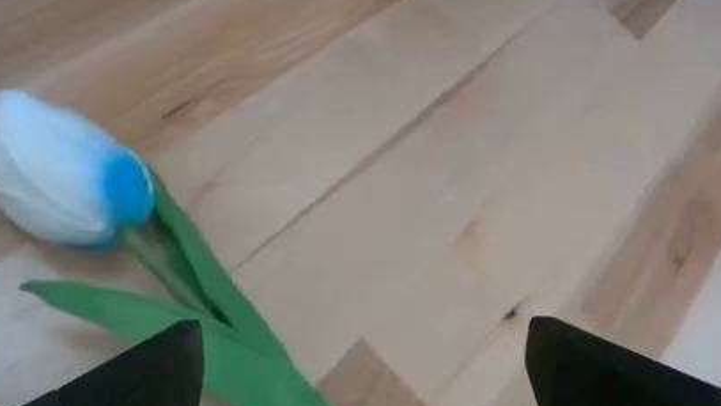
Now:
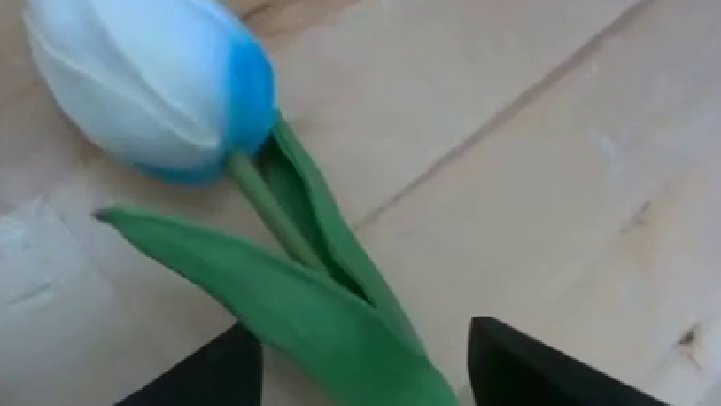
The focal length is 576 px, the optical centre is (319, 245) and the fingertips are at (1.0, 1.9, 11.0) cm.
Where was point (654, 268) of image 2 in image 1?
[480, 268]
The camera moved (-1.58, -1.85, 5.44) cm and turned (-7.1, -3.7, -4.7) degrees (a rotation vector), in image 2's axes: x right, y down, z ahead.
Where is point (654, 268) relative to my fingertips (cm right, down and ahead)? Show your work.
In image 1: (480, 268)
Lens distortion: small
Without the rotation = (480, 268) rotated by (7.1, 3.7, 4.7) degrees = (522, 211)
Shift in x = 522 − 654 = -132 px
Pixels from centre = 522 − 319 = 203 px
Depth = (focal length × move right − pixels from centre × move ahead) ÷ shift = (576 × (-1.58) − 203 × 5.44) ÷ (-132) = (-910.08 − 1104.32) ÷ (-132) = -2014.4 ÷ (-132) = 15.3 cm
Right of the camera = (x − centre x) × depth ÷ focal length = (654 − 319) × 15.3 ÷ 576 = 8.9 cm
Down from the camera = (y − centre y) × depth ÷ focal length = (268 − 245) × 15.3 ÷ 576 = 0.6 cm
Offset = (right, down, depth) − fingertips = (8.9, 0.6, 15.3) − (1.0, 1.9, 11.0) = (7.9, -1.3, 4.3) cm
Would closing now pinch that exact spot? no
